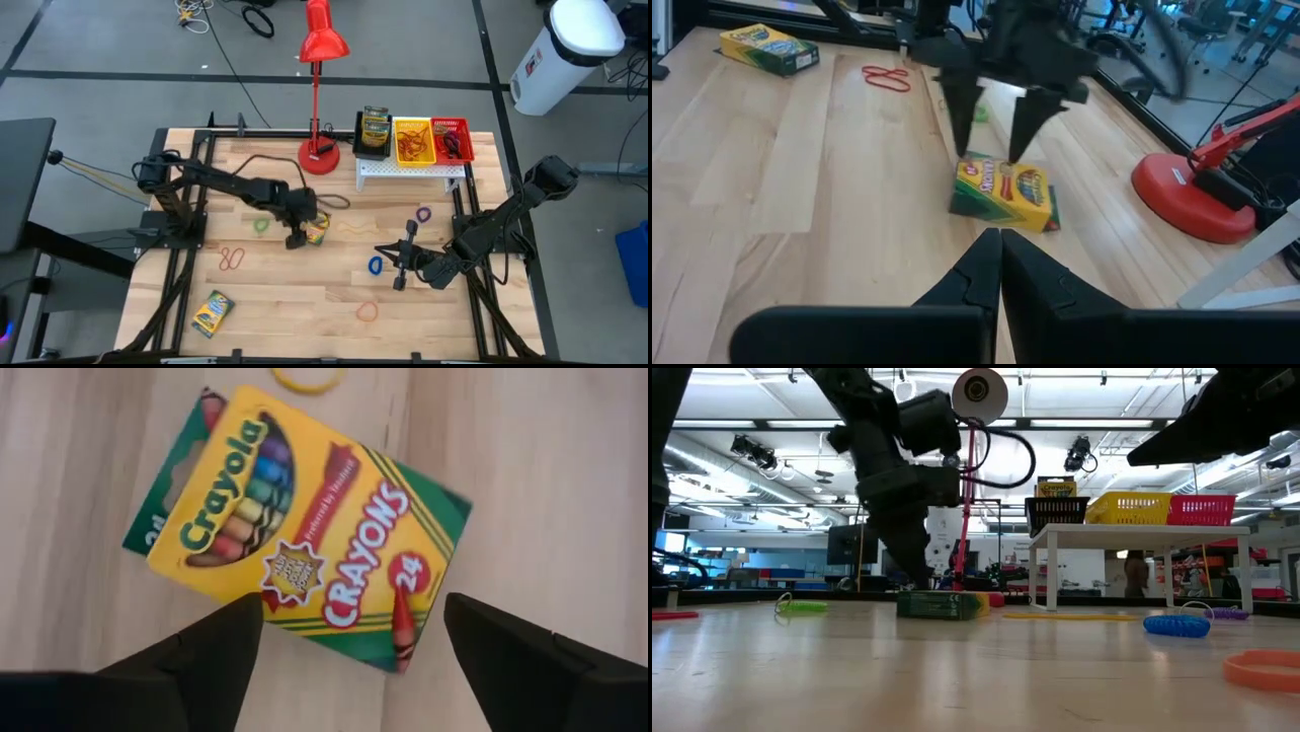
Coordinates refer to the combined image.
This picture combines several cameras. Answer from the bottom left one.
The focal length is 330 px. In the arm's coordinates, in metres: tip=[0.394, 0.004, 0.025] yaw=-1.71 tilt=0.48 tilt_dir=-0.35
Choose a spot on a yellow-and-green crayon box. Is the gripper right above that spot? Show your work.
Yellow-and-green crayon box: at (303, 529)
Where the gripper would land: (356, 609)
Offset right in the picture: about -0.018 m
Offset up in the picture: about 0.027 m
Picture right, in the arm's axes = (cos(yaw), sin(yaw)) = (cos(-1.71), sin(-1.71)) = (-0.139, -0.990)
Picture up, in the arm's axes = (-sin(yaw), cos(yaw)) = (0.990, -0.139)
Move = offset right * picture right + offset up * picture up = -0.018 * (-0.139, -0.990) + 0.027 * (0.990, -0.139) = (0.029, 0.014) m
Goal = tip + move = (0.394, 0.004) + (0.029, 0.014) = (0.423, 0.018) m
Length of the move = sqrt(0.029^2 + 0.014^2) = 0.032 m
Lined up (within 0.02 m)? 0.032 >= 0.02, so no
